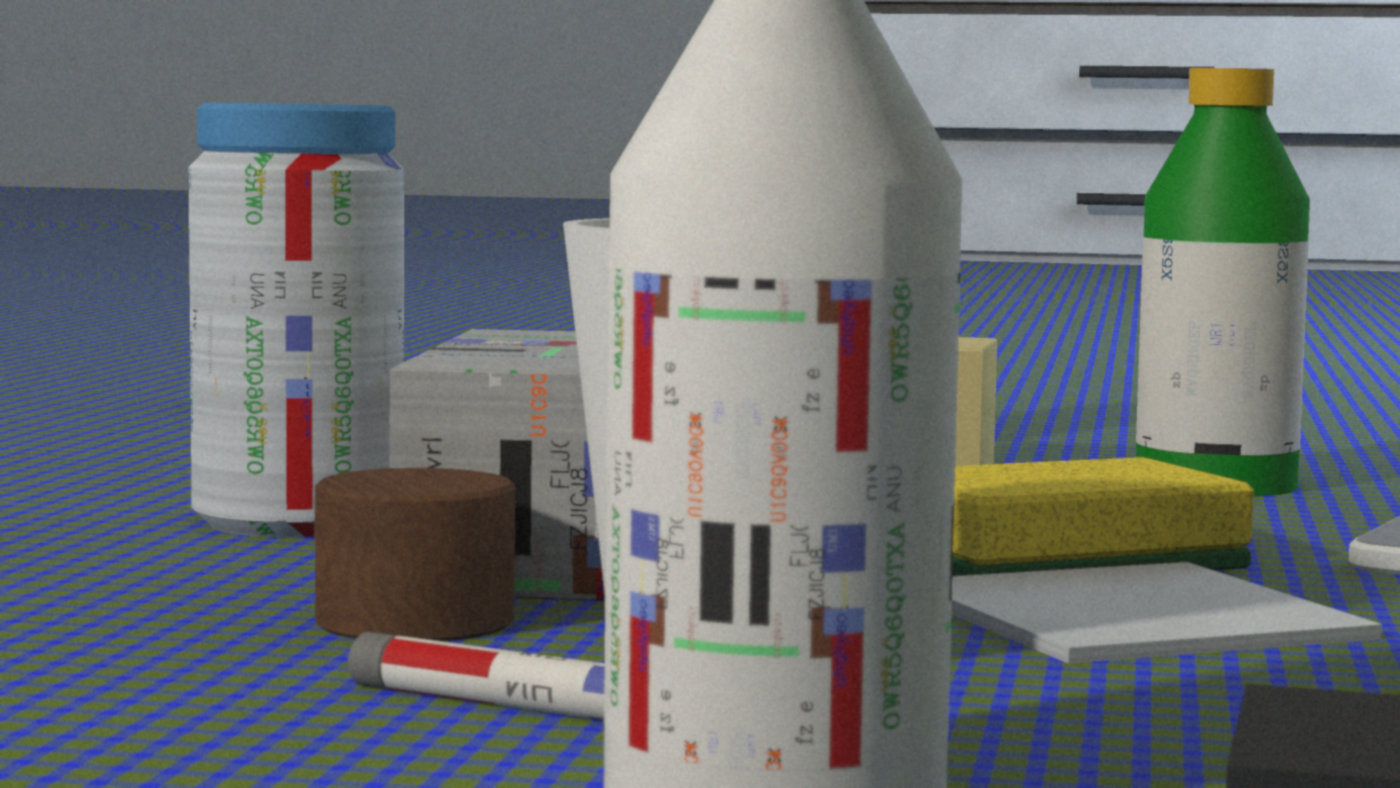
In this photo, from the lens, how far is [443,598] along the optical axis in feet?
2.022

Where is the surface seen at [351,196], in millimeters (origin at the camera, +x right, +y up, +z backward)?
(-107, 60, -755)

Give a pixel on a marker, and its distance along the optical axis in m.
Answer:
(479,674), 0.549 m

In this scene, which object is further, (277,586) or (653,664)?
(277,586)

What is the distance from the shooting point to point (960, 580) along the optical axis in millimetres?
690

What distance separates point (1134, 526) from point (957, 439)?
0.584 feet

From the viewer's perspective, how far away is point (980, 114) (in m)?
2.235

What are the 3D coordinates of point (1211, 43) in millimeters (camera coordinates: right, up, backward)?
(455, 312, -2192)

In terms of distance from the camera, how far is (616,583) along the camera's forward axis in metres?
0.463

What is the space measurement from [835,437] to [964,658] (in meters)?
0.183

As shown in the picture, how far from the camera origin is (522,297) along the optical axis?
5.796 feet

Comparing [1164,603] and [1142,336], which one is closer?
[1164,603]

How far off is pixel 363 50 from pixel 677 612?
348.1cm

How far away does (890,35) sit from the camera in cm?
224.2

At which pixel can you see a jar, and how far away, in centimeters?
(291, 306), 75.1 centimeters

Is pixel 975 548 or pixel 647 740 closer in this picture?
pixel 647 740

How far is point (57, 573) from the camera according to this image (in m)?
0.702

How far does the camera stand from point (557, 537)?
672mm

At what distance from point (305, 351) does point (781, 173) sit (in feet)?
1.140
